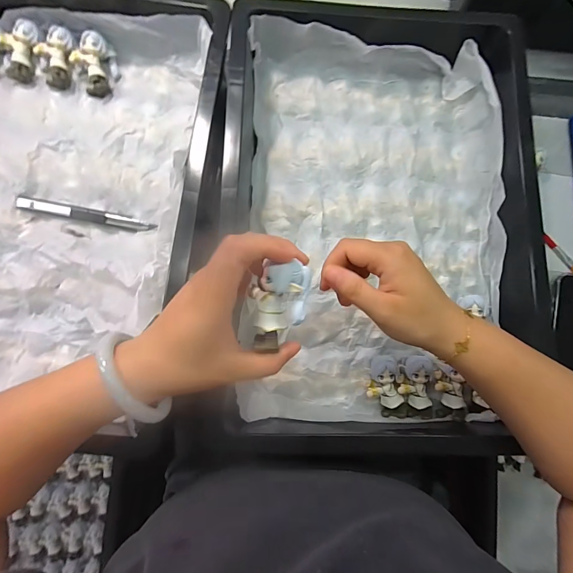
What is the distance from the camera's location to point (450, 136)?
1.277 ft

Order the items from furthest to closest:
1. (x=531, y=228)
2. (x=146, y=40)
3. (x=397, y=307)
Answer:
1. (x=146, y=40)
2. (x=531, y=228)
3. (x=397, y=307)

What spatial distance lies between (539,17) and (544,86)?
0.299ft

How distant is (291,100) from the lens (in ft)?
1.30

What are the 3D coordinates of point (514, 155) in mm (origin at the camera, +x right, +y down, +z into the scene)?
(233, -133, 324)

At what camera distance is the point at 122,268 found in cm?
34.2

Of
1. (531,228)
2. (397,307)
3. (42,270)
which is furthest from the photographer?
(42,270)

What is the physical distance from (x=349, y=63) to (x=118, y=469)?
0.71m

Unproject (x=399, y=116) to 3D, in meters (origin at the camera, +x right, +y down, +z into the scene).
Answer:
(0.137, -0.201, 0.390)

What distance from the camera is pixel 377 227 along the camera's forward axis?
0.37 metres

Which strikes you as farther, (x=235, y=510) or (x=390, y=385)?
(x=390, y=385)

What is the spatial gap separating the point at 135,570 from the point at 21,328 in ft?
0.88

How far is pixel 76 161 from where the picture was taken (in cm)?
38.2

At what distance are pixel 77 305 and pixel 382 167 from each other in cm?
36.1

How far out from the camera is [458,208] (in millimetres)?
368

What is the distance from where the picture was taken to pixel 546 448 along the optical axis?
228mm

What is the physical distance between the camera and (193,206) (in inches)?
12.33

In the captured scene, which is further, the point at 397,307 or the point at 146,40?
the point at 146,40

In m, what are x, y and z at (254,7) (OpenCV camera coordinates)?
(-0.030, -0.285, 0.351)

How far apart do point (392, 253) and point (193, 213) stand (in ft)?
0.61

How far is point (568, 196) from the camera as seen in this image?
0.40 m

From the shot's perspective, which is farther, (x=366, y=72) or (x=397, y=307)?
(x=366, y=72)

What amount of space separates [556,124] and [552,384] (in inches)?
14.62
